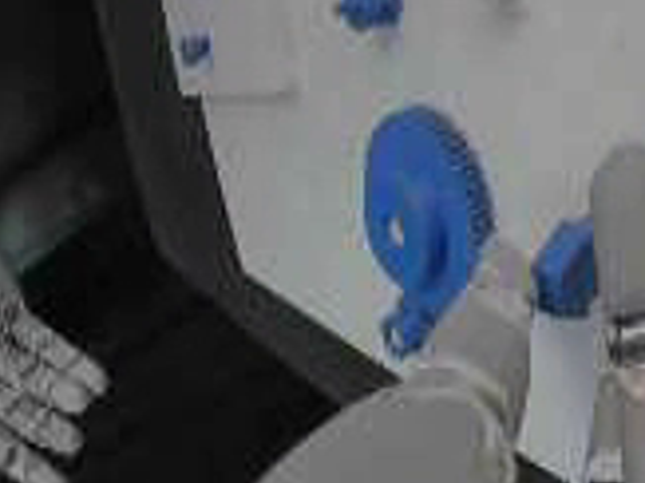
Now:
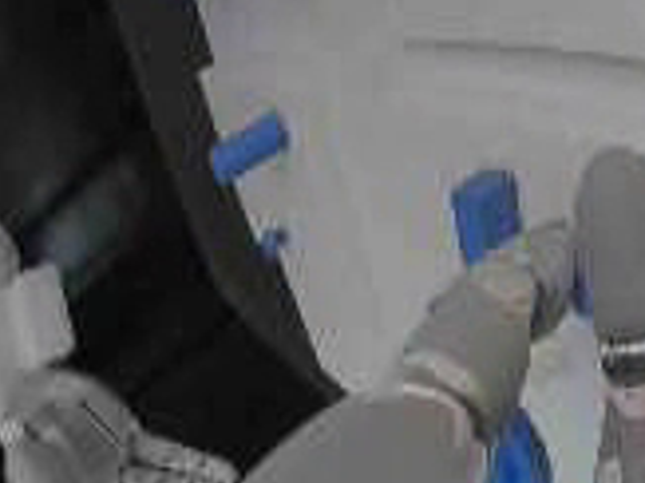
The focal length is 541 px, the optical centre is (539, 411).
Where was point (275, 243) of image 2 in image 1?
[195, 49]
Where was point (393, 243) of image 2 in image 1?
out of view
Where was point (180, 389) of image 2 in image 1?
[120, 391]
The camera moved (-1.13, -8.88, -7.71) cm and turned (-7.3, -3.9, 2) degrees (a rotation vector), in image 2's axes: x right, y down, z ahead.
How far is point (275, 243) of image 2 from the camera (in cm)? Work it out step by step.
Same point in image 1: (195, 49)
Lens distortion: too large to triangulate
Estimated depth ≈ 28.3 cm
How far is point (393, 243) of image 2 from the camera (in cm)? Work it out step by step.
Same point in image 1: out of view, so can't triangulate
Estimated depth ≈ 23.4 cm
